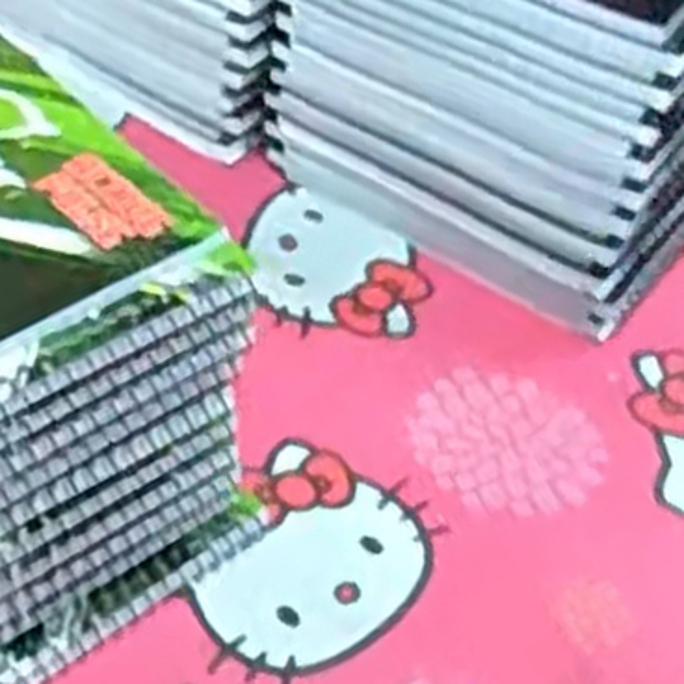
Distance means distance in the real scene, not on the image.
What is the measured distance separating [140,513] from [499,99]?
205mm

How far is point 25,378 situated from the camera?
0.339m

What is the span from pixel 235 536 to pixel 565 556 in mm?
108

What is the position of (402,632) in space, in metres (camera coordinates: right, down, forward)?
(0.018, 0.088, 0.425)

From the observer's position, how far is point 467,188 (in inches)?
20.81

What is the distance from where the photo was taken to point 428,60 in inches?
20.11

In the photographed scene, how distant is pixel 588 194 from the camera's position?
499mm

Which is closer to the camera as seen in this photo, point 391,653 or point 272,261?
point 391,653

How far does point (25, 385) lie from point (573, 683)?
7.50 inches

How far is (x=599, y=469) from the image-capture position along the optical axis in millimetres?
482

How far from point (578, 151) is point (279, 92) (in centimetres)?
12.7

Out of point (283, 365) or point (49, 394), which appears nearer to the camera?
point (49, 394)

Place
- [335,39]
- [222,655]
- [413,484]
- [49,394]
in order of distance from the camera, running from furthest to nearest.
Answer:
[335,39] → [413,484] → [222,655] → [49,394]

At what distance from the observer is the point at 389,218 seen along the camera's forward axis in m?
0.555

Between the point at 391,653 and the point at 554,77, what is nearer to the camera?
the point at 391,653

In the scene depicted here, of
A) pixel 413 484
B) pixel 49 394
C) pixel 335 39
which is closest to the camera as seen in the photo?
pixel 49 394

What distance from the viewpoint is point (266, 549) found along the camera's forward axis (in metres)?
0.441

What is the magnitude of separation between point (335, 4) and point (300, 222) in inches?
3.42

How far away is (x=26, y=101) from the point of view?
1.332 ft

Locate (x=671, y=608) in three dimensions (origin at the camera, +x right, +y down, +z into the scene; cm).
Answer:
(10.4, 8.4, 44.4)

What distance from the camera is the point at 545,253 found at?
519 mm

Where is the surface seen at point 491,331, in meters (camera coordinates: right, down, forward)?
(0.056, -0.004, 0.521)

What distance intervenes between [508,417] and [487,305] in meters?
0.054
